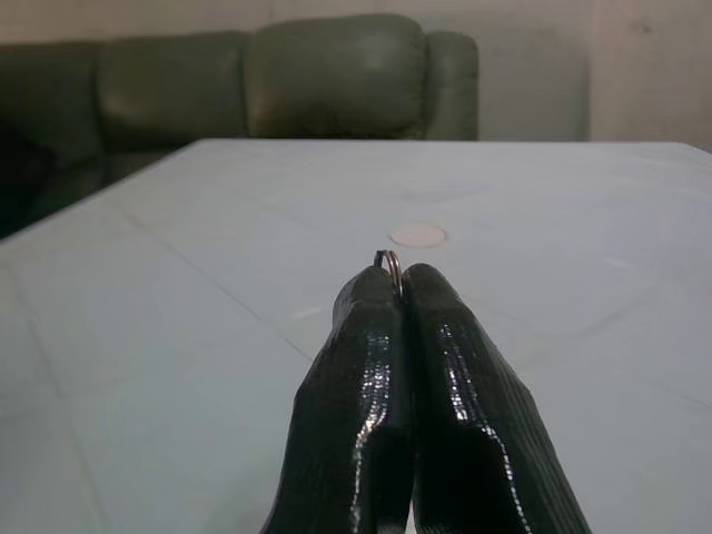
Of the surface at <674, 265> and the surface at <506, 240>, the lower depth value goes to the surface at <674, 265>.
Of the surface at <50, 352> and the surface at <476, 283>, the lower depth value goes to the surface at <50, 352>.
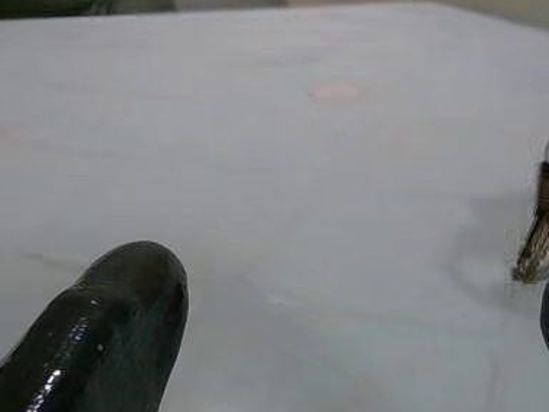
Of the surface at <386, 183> and the surface at <65, 405>, the lower depth value goes to the surface at <65, 405>.
Of the surface at <388, 296> and the surface at <245, 169>, the lower depth value goes to the surface at <388, 296>.
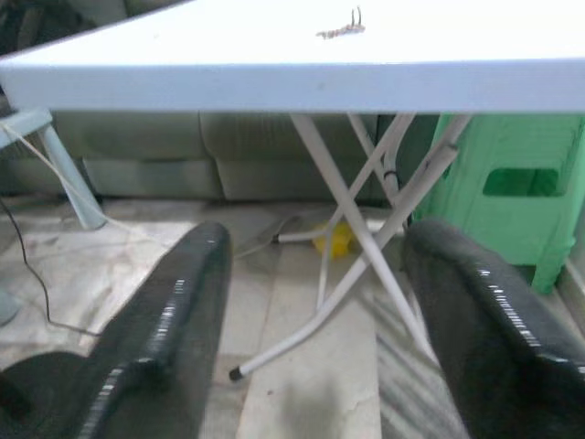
Of the surface at <452, 106> and the surface at <218, 424>, the lower depth value goes to the surface at <452, 106>.
Of the surface at <271, 283> and the surface at <261, 387>, the lower depth value goes to the surface at <261, 387>.
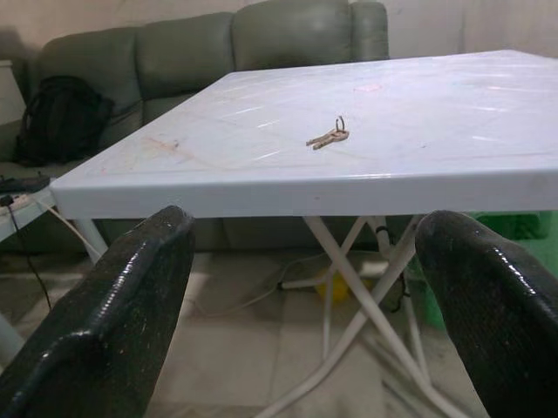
Of the surface at <530, 220> and the surface at <109, 173>, the lower depth value goes to the surface at <109, 173>.
Of the surface at <248, 388> and the surface at <497, 286>, the lower depth value goes to the surface at <497, 286>.
